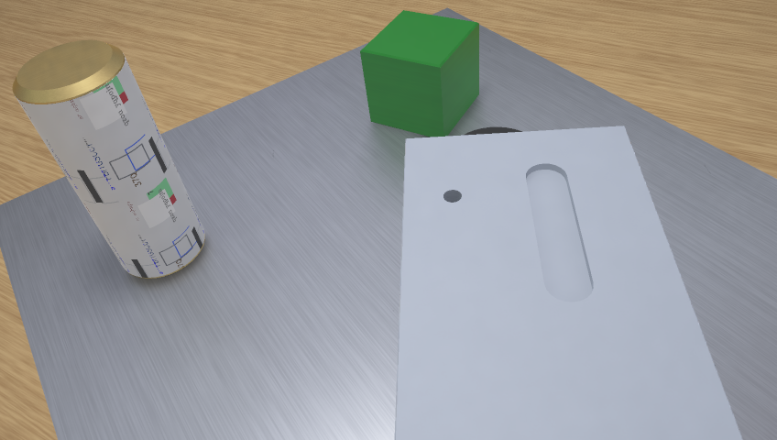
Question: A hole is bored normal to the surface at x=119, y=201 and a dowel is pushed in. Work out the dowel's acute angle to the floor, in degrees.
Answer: 0 degrees

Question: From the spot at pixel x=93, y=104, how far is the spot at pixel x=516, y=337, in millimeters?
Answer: 218 millimetres

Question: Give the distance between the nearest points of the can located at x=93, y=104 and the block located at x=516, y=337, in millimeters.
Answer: 132 millimetres

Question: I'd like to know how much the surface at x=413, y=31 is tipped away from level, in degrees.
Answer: 0 degrees

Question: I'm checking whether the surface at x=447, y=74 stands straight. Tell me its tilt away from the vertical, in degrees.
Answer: 0 degrees

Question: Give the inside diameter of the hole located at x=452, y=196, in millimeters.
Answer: 9 millimetres

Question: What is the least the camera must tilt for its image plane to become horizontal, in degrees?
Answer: 45 degrees

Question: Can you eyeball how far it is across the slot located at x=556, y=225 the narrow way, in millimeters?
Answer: 19 millimetres

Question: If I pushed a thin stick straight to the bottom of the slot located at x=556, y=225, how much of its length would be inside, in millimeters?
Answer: 4 millimetres

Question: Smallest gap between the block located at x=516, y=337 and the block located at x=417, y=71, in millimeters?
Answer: 91 millimetres

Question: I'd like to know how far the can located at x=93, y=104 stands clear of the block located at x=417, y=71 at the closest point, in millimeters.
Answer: 147 millimetres

